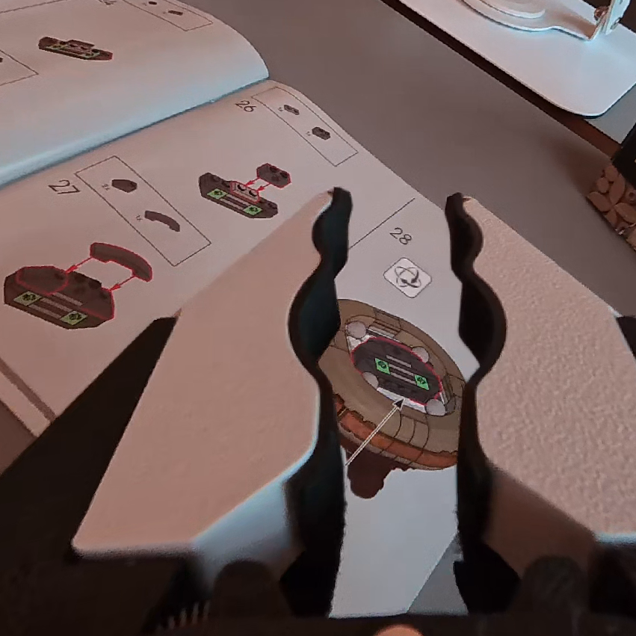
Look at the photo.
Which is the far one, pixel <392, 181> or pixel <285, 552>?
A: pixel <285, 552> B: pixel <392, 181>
B
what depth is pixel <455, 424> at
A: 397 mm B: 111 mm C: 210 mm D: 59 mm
C
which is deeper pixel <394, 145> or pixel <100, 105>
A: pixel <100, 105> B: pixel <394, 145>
B
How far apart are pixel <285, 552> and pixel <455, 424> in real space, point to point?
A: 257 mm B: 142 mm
B
